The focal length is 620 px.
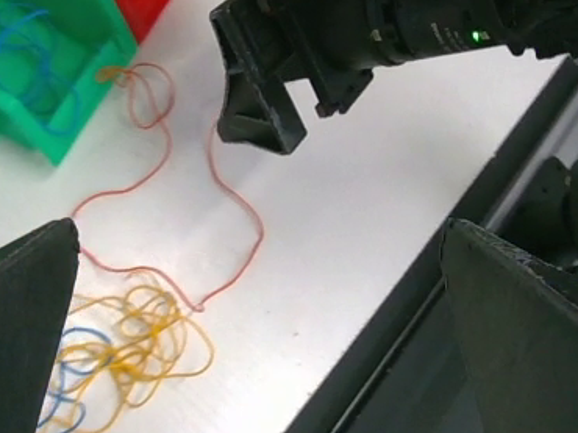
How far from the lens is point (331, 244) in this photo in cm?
53.9

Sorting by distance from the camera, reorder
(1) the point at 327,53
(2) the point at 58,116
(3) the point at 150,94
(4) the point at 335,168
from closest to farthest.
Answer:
(1) the point at 327,53, (2) the point at 58,116, (3) the point at 150,94, (4) the point at 335,168

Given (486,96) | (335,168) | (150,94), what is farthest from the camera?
(486,96)

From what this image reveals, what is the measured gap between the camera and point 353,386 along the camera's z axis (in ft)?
1.688

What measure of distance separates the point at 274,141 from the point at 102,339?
0.188m

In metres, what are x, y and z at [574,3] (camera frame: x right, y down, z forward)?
(0.127, -0.095, 0.269)

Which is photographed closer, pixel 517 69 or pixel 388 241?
pixel 388 241

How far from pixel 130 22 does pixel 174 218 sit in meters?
0.156

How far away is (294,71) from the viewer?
1.256ft

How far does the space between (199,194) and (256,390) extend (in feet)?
0.519

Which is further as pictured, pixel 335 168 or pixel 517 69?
pixel 517 69

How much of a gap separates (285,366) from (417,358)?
12.4cm

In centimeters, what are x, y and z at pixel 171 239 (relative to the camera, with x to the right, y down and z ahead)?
(-9.2, 1.8, 47.8)

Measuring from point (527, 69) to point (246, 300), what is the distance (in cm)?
45.0

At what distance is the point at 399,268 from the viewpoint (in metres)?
0.563

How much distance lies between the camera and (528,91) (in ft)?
2.306

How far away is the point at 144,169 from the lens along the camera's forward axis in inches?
19.04

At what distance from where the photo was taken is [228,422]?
463 mm

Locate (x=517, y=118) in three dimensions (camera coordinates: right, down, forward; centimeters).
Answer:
(25.4, -11.0, 68.3)

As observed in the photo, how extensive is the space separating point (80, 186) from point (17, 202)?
1.81 inches

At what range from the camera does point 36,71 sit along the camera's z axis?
18.30 inches

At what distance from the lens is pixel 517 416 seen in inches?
4.33
